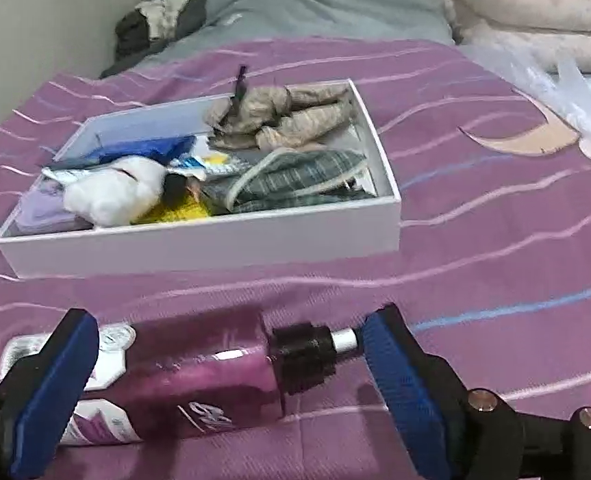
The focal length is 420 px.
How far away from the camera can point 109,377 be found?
5.77 inches

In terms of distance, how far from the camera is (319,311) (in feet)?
0.690

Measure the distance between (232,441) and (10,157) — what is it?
1.227 ft

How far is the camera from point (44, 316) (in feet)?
0.685

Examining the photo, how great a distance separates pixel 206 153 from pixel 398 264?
20.9cm

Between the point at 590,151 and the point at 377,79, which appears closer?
the point at 590,151

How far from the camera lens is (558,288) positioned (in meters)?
0.186

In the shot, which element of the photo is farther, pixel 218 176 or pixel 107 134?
pixel 107 134

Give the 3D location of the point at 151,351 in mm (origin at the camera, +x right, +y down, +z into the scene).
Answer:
(-55, 45, 155)

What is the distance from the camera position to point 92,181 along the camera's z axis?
23.6 cm

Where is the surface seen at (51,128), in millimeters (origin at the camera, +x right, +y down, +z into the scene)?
(-274, -124, 404)

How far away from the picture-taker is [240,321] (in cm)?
16.7

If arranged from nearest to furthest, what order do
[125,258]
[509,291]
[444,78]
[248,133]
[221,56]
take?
[509,291] < [125,258] < [248,133] < [444,78] < [221,56]

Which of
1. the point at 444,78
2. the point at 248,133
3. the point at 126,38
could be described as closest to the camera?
the point at 248,133

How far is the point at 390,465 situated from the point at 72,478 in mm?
128

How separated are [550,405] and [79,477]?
0.647 feet

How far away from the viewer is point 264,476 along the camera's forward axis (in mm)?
141

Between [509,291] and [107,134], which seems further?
[107,134]

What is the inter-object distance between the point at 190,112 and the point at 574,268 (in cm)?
34.0

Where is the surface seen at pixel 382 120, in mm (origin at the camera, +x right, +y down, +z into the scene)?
(78, -102, 352)

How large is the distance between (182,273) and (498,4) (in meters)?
0.706

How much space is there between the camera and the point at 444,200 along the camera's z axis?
0.857ft

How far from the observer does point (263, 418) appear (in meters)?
0.159
